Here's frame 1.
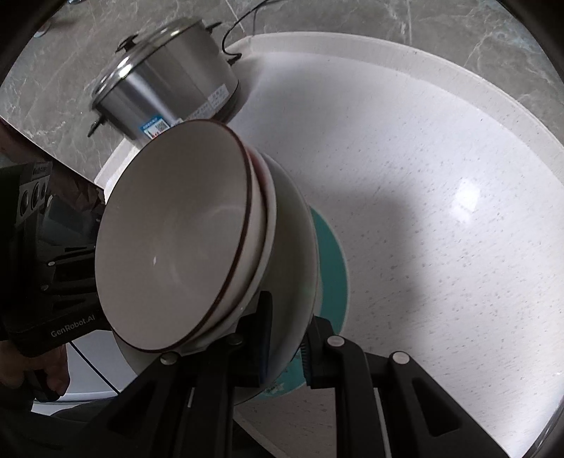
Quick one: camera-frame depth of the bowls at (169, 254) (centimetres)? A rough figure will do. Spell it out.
Fifteen centimetres.
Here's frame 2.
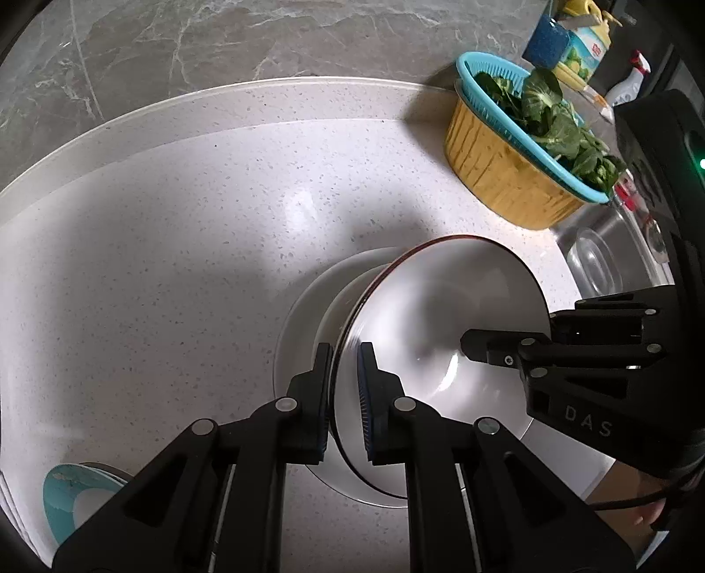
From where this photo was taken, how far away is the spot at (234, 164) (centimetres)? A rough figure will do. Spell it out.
Thirty-one centimetres.
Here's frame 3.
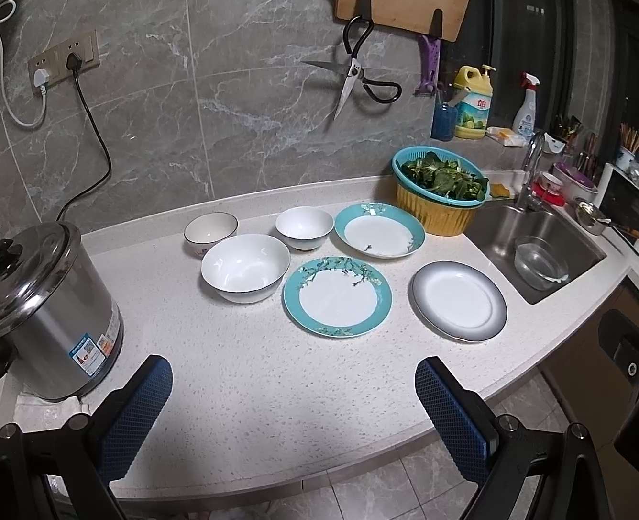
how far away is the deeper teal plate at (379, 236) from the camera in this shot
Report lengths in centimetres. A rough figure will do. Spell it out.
Sixty-six centimetres.
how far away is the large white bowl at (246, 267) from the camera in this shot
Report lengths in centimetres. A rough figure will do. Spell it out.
Fifty-seven centimetres.
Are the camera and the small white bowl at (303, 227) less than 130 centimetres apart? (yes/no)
Yes.
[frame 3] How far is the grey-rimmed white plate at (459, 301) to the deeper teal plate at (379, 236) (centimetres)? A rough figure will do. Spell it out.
Twenty-four centimetres.
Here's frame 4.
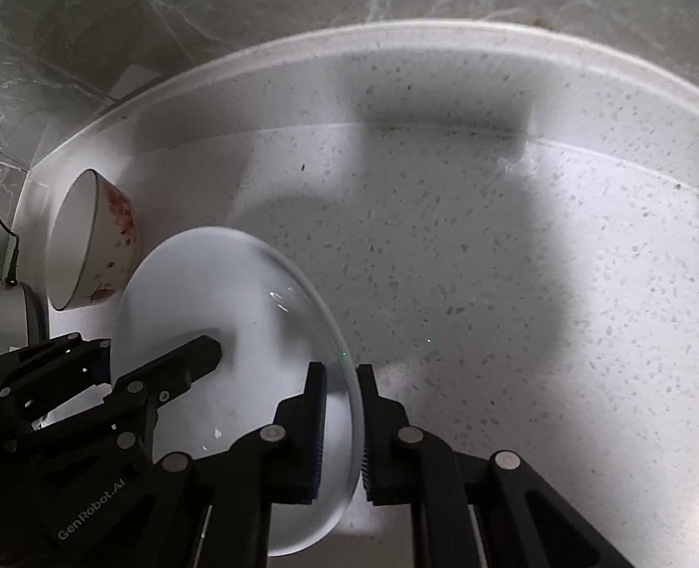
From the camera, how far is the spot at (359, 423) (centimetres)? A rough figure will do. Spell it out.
Nine centimetres.
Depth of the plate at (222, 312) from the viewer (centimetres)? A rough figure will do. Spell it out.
Fourteen centimetres.
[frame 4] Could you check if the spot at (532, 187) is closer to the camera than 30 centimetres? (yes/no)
Yes.
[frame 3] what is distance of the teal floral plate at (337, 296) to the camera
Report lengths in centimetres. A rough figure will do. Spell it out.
Fifty-two centimetres.
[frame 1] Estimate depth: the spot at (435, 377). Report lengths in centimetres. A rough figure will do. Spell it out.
Thirteen centimetres.
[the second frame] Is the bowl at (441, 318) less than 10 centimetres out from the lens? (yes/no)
No.
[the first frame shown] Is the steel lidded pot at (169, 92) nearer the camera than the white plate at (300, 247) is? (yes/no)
No.
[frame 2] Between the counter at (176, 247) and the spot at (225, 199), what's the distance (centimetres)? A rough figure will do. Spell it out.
Eight centimetres.
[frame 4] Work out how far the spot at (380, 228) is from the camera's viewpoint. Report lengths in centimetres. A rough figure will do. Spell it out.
Fifteen centimetres.
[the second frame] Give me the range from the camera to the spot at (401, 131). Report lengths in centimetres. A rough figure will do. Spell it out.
Thirty-nine centimetres.
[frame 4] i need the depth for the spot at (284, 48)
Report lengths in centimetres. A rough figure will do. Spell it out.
Twelve centimetres.
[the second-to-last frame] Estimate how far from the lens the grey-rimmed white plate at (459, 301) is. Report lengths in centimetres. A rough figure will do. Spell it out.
Fifty-two centimetres.
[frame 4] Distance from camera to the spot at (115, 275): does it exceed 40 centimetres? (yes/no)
No.
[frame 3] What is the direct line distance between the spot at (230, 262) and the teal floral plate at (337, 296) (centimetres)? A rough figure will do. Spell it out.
Twenty-two centimetres.
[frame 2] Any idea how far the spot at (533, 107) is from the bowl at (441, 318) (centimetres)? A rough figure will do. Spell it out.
Thirty centimetres.
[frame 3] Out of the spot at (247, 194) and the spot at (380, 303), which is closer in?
The spot at (380, 303).
